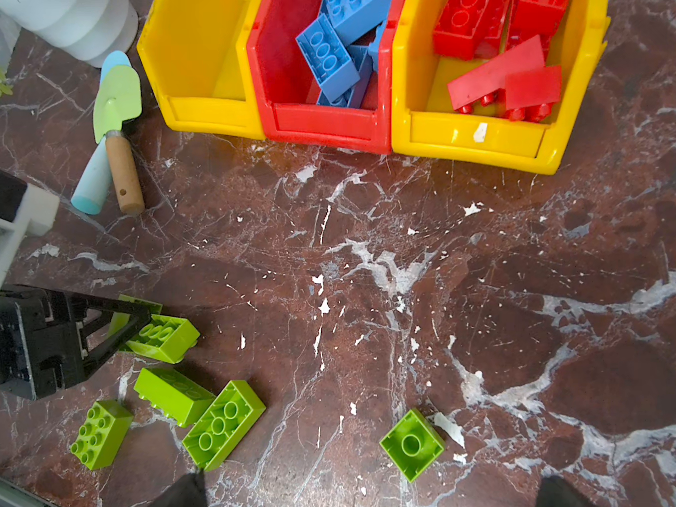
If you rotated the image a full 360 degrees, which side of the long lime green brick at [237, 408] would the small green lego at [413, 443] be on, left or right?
right
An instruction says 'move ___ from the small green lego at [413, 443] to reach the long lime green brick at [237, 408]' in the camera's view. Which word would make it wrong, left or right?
right
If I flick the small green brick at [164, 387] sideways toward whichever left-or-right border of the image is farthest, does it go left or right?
right
